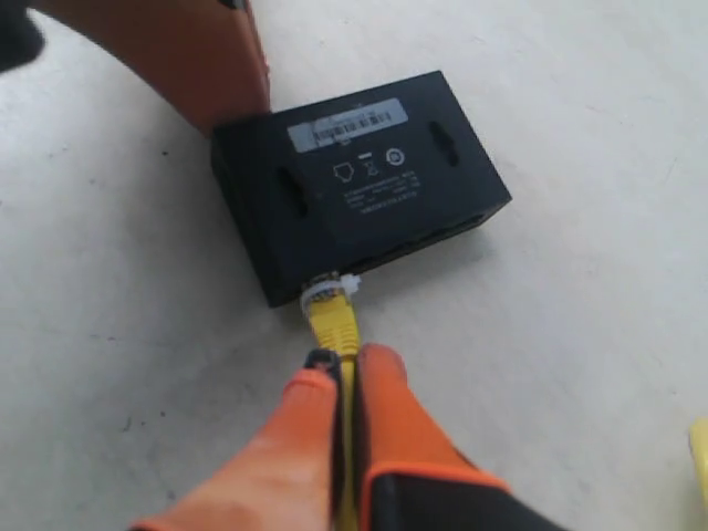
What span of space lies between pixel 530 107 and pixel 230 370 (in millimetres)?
157

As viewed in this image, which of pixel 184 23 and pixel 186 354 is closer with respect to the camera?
pixel 184 23

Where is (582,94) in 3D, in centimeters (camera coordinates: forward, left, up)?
(23.5, -9.9, 6.3)

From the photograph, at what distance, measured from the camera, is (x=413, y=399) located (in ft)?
0.30

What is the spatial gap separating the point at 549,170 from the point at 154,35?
15.4 cm

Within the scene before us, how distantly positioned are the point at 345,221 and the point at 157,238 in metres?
0.06

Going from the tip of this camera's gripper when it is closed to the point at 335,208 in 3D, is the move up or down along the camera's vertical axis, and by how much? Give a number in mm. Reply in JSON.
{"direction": "up", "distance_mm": 42}

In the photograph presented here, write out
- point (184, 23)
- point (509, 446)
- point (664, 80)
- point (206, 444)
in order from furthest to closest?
point (664, 80) → point (509, 446) → point (206, 444) → point (184, 23)

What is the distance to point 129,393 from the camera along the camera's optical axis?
5.85 inches

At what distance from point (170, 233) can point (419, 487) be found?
12.2 centimetres

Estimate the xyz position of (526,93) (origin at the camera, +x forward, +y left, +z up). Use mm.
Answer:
(227, -72, 61)

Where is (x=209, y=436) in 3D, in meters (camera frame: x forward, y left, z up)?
(0.150, 0.039, -0.053)

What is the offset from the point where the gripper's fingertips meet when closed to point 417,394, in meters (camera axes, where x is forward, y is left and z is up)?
(0.048, -0.021, -0.015)

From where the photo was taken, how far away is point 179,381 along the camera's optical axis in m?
0.15

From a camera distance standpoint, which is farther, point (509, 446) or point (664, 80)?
point (664, 80)

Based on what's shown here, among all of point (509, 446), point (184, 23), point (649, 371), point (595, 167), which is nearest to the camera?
point (184, 23)

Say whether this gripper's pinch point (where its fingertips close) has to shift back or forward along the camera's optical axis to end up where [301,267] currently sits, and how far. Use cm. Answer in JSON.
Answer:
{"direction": "forward", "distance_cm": 2.9}

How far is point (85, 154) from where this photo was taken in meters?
0.17

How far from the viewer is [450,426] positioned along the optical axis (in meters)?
0.17

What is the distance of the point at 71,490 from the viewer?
0.14m

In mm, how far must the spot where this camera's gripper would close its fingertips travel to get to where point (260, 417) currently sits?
46

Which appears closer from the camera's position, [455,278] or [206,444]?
[206,444]

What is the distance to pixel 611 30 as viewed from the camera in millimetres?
256

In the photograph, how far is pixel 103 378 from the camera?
0.486 ft

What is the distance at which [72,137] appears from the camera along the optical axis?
0.560 ft

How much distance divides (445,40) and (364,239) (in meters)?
0.11

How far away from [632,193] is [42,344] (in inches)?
8.47
